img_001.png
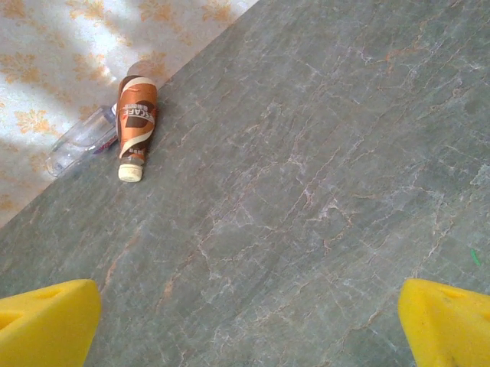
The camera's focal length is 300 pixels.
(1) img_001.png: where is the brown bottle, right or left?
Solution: left
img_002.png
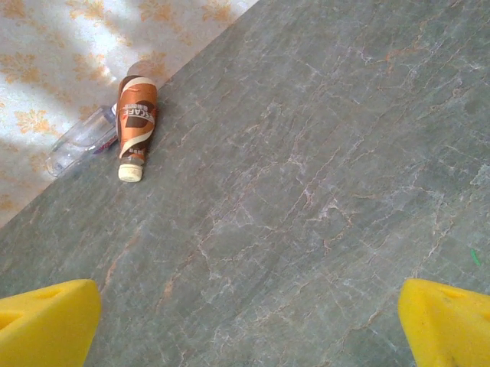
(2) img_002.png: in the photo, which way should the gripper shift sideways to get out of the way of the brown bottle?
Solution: right
